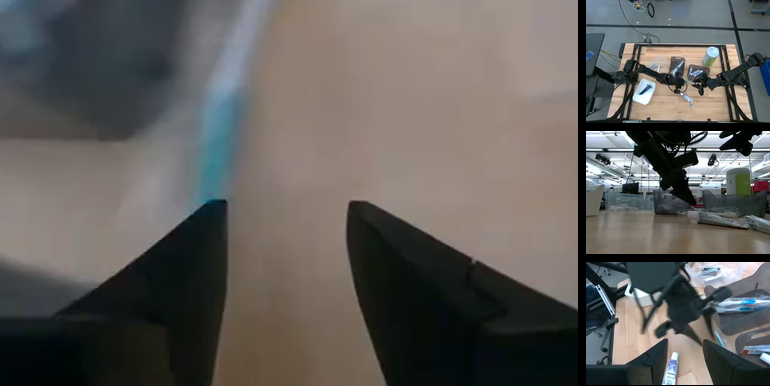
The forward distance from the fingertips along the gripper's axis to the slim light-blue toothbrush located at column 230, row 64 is 3 inches.
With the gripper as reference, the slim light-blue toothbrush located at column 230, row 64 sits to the left.
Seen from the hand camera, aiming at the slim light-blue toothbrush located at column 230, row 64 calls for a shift up.
